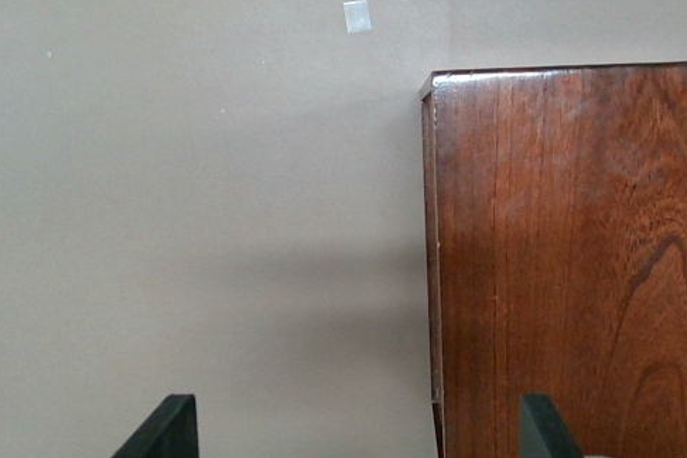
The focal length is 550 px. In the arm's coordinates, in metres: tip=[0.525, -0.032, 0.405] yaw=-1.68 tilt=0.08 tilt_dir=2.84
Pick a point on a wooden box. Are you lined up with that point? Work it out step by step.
Wooden box: at (622, 280)
Spot straight below the gripper: (389, 195)
Gap right in the picture: about 0.162 m
Gap up in the picture: about -0.029 m
Picture right, in the arm's axes = (cos(yaw), sin(yaw)) = (cos(-1.68), sin(-1.68)) = (-0.109, -0.994)
Picture up, in the arm's axes = (-sin(yaw), cos(yaw)) = (0.994, -0.109)
Move = gap right * picture right + gap up * picture up = 0.162 * (-0.109, -0.994) + (-0.029) * (0.994, -0.109) = (-0.046, -0.158) m
New position = tip + move = (0.525, -0.032) + (-0.046, -0.158) = (0.479, -0.190) m
Length of the move = sqrt((-0.046)^2 + (-0.158)^2) = 0.165 m
Lined up (within 0.02 m)? 0.165 >= 0.02, so no
